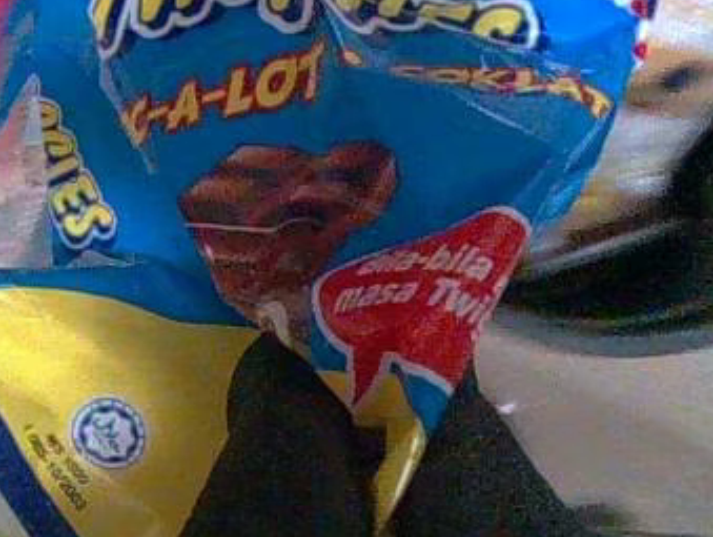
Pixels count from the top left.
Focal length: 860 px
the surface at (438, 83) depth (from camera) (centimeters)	9.9
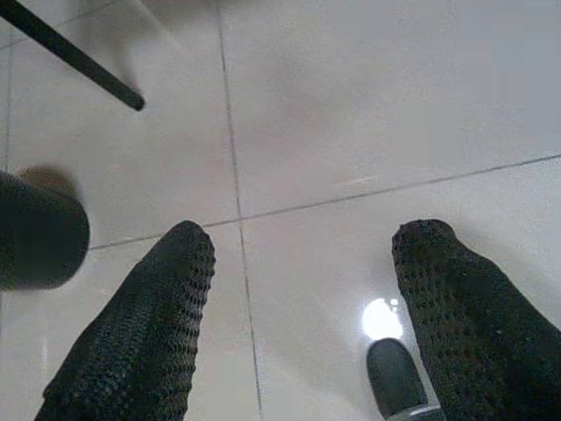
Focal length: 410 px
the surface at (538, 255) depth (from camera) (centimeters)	54.9
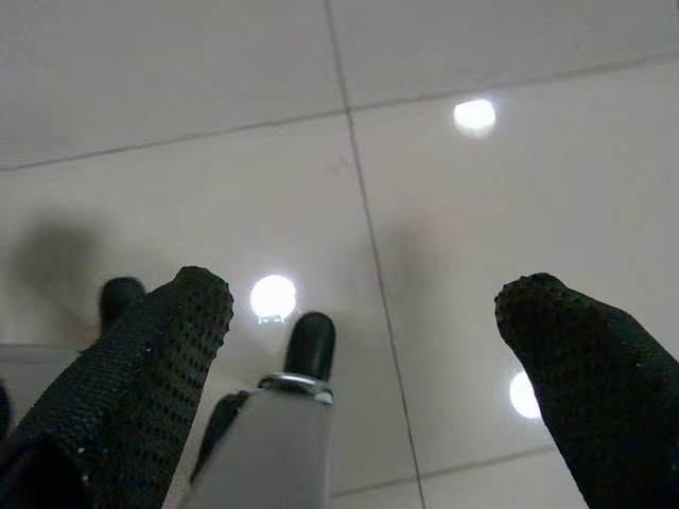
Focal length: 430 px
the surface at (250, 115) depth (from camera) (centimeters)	63.0
